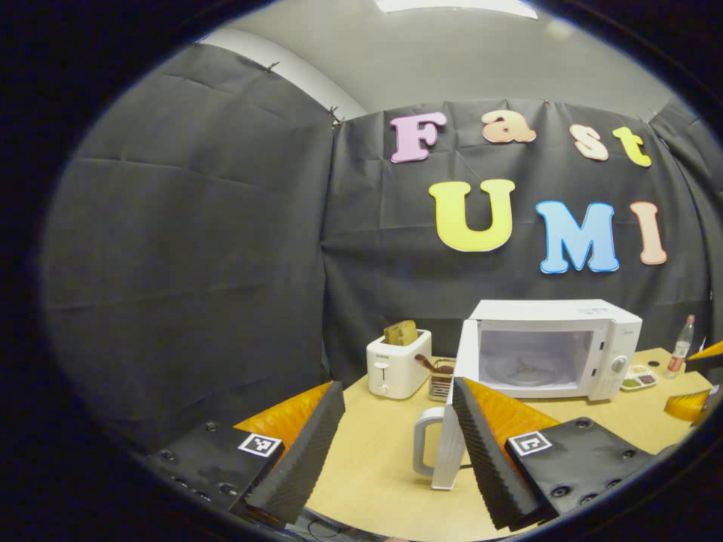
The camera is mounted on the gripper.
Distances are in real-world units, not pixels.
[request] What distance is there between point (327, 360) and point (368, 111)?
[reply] 3043 mm
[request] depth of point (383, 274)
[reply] 953 mm
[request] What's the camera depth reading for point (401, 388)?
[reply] 547 mm
